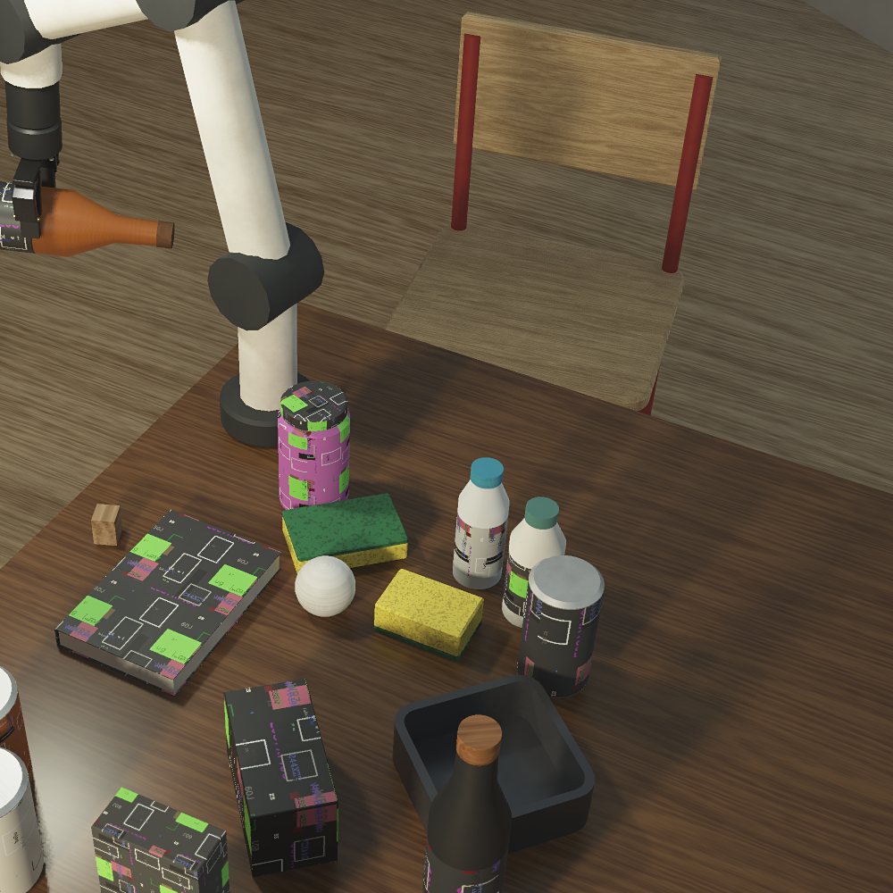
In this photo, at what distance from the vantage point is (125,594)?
4.501 feet

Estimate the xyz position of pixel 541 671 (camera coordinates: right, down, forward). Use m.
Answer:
(0.084, 0.199, 1.311)

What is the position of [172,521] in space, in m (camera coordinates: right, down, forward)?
(-0.269, 0.073, 1.453)

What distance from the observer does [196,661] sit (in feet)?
4.37

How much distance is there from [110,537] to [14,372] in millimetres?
1641

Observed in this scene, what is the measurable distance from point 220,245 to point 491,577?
212.6 centimetres

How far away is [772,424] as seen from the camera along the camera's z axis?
2.99 metres

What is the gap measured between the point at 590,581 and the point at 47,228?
765 millimetres

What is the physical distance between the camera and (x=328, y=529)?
1450 mm

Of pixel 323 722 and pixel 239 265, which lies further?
pixel 239 265

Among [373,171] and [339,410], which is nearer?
[339,410]

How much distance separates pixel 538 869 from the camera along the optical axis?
1193 mm

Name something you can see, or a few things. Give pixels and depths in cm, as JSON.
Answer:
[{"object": "tray", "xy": [527, 756], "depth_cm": 127.7}, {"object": "book", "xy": [169, 602], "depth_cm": 136.7}]

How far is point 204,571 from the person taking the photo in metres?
1.40

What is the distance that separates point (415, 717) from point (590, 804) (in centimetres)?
16.4

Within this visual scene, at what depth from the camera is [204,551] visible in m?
1.42

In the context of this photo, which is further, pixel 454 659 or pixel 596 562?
pixel 596 562

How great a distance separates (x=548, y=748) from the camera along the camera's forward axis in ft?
4.18
